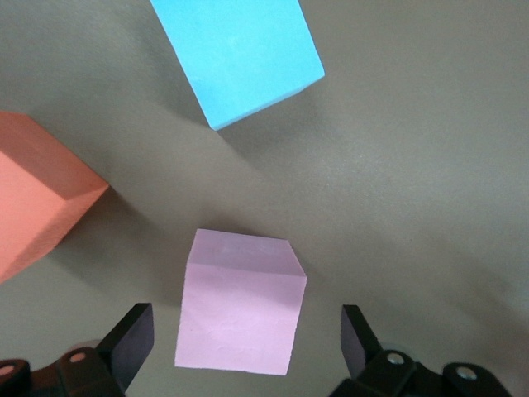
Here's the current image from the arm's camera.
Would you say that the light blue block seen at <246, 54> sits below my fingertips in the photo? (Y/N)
N
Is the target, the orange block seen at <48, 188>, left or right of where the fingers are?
left
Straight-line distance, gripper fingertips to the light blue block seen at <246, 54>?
130 millimetres
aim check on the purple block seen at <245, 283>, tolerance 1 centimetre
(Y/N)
N
